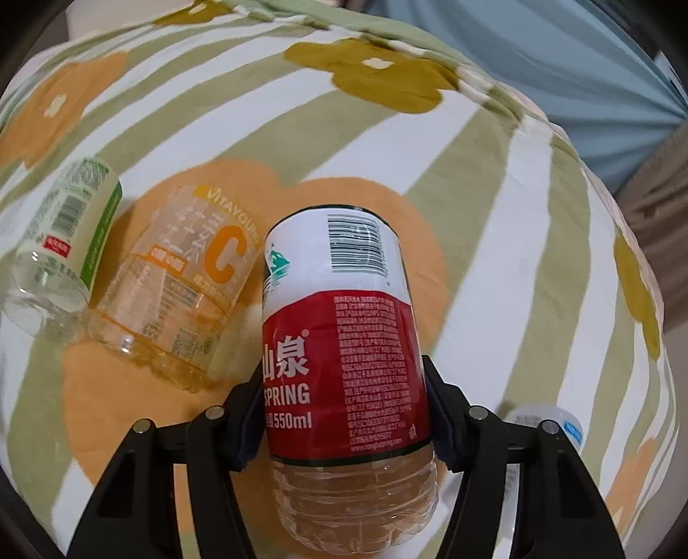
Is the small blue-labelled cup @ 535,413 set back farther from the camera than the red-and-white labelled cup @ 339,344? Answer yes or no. Yes.
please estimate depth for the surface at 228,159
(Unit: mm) Approximately 162 millimetres.
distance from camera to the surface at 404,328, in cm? Maybe 7.7 centimetres.
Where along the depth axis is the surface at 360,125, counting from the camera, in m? Somewhere near 0.200 metres.
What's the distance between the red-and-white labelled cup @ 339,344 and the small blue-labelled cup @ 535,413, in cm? approx 12.1 centimetres
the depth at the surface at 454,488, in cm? Around 10.3 centimetres.
